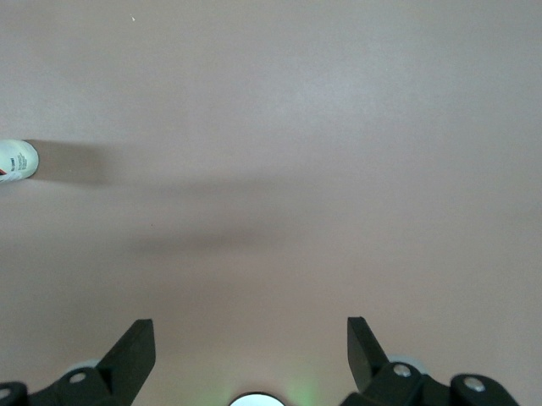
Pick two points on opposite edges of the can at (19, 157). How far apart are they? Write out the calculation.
Actual span ≈ 7.0 cm
Edge pixels: (19, 139), (19, 179)
Span in pixels = 179 − 139 = 40 px
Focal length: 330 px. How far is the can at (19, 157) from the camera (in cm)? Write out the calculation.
Depth = focal length × actual span ÷ span in pixels = 330 × 7.0 ÷ 40 = 57.8 cm
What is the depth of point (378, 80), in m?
0.57
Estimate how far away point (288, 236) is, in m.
0.63
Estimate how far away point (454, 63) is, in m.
0.56
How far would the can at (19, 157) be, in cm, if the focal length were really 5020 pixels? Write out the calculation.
Depth = focal length × actual span ÷ span in pixels = 5020 × 7.0 ÷ 40 = 878.5 cm
